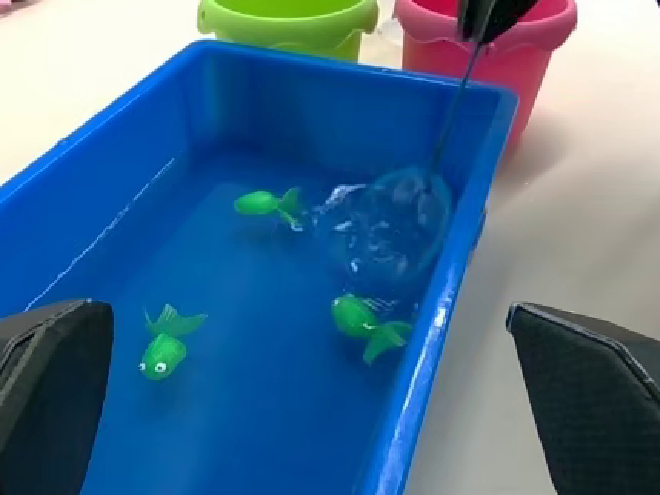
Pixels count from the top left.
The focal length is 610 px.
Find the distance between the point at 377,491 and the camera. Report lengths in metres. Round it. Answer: 0.15
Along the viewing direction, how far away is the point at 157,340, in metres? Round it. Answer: 0.26
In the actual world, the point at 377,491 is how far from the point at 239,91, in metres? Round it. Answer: 0.28
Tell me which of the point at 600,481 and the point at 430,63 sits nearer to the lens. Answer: point at 600,481
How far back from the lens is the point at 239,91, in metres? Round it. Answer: 0.37
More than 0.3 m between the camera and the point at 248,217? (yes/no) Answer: Yes.
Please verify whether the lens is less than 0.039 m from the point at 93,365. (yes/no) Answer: No.
